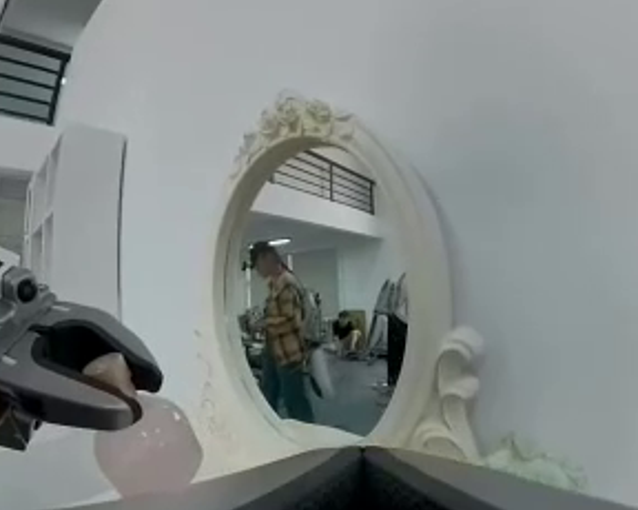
what is distance of the spot at pixel (111, 27) to the camera

From the lens, the spot at pixel (111, 27) is about 1872 millimeters away.

what is distance of the spot at pixel (142, 105) to the camera

From the lens, the spot at pixel (142, 105) is about 1231 millimeters away.

what is distance of the spot at pixel (616, 429) to the camera

From the lens, the spot at pixel (616, 429) is about 292 millimeters away.

what is distance of the spot at pixel (91, 138) to the camera

From the lens, the spot at pixel (91, 138) is about 1213 millimeters away.

what is distance of the spot at pixel (601, 178) to the camera

From the lens, the spot at pixel (601, 178) is about 333 millimeters away.

what is distance of the spot at pixel (91, 484) to the camera

From the lens, the spot at pixel (91, 484) is about 1043 millimeters away.

the camera and the spot at pixel (340, 213) more than 300 millimeters apart? (Y/N)

Y

